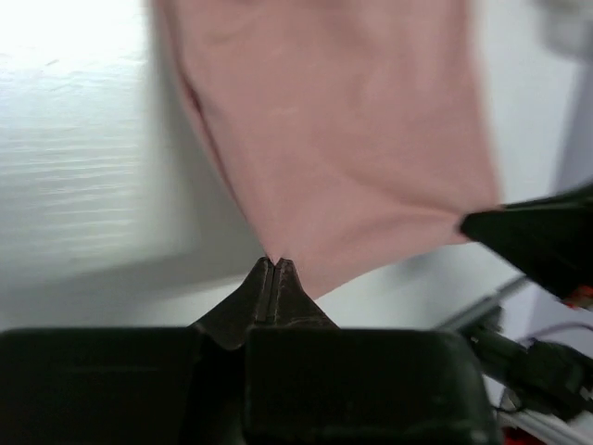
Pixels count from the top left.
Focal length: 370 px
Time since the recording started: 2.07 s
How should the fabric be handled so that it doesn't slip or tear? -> Pinch it firmly and move slowly.
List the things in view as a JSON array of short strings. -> ["pink cloth", "dark gripper in the foreground", "dark gripper at the right", "pale surface"]
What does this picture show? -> A dark gripper holds a corner of a pink cloth above a pale surface, while another dark gripper at the right holds a different corner.
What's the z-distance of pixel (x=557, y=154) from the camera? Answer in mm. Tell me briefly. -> Somewhere near 594 mm.
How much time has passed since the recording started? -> 2.07 s have passed since the recording started.
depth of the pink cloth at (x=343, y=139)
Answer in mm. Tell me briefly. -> It's about 245 mm away.
